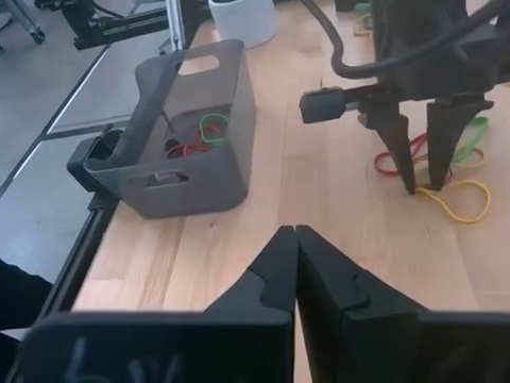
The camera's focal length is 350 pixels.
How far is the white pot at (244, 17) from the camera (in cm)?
55.1
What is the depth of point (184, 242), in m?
0.322
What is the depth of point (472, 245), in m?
0.249
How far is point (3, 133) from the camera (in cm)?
272.1
